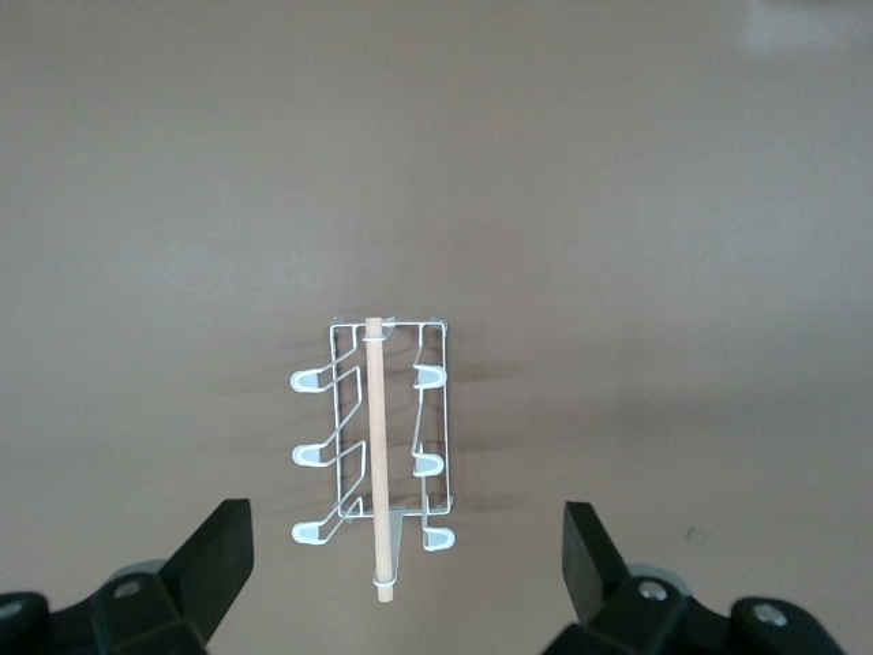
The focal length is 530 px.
How far is the wooden rod located at (374, 324) in front of your fingers, counting only the gripper's forward direction (centimetres)?
The wooden rod located at (374, 324) is 28.6 centimetres ahead.
How do I reposition the tool tip sideways and up or down so it's aimed at the wooden rod located at (374, 324) (centimetres)?
Translate 4.6 centimetres to the left and 4.5 centimetres up.
